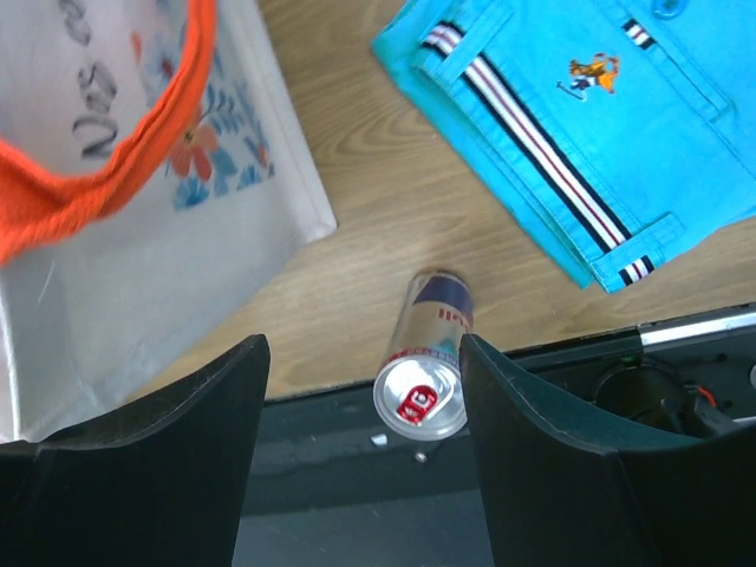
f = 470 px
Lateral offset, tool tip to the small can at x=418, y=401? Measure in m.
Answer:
Roughly 0.026 m right.
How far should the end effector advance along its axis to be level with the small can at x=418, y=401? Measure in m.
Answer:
0.029 m ahead.
